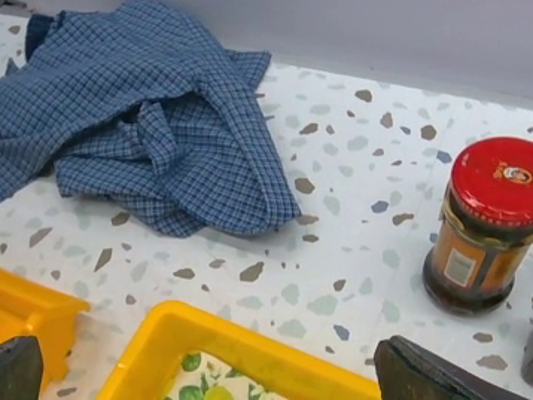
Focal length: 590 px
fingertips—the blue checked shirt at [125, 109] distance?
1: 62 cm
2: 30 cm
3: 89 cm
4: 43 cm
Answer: 4
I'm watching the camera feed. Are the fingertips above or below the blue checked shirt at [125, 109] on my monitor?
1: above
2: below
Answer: 2
